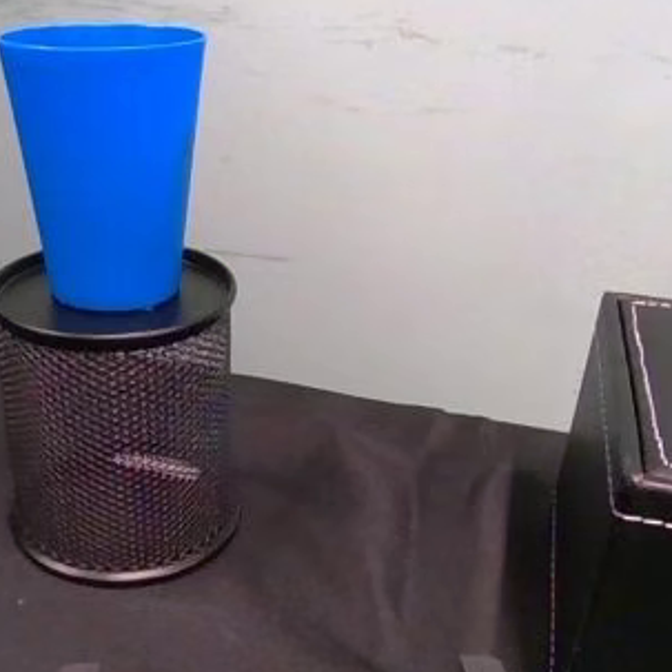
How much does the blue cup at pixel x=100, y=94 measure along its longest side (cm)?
9.5

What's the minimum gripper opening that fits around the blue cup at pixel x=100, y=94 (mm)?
50

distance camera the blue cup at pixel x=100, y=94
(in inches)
9.5

